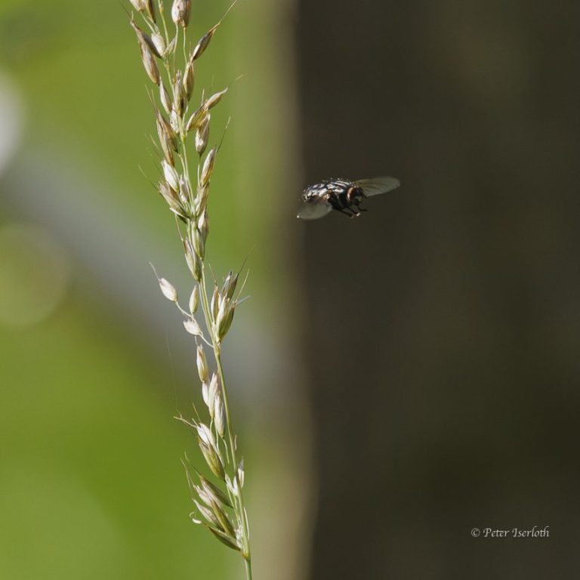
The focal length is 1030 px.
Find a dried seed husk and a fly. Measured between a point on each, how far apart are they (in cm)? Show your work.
Dried seed husk: pixel (214, 491), depth: about 16.0 cm
Fly: pixel (341, 196), depth: about 18.8 cm
Offset in the image plane: about 5.3 cm
Depth offset = 18.8 - 16.0 = 2.8 cm
Straight-line distance = sqrt(offset in the image plane^2 + depth offset^2) = sqrt(5.3^2 + 2.8^2) = 6.0 cm
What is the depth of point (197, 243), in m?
0.150
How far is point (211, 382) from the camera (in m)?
0.158
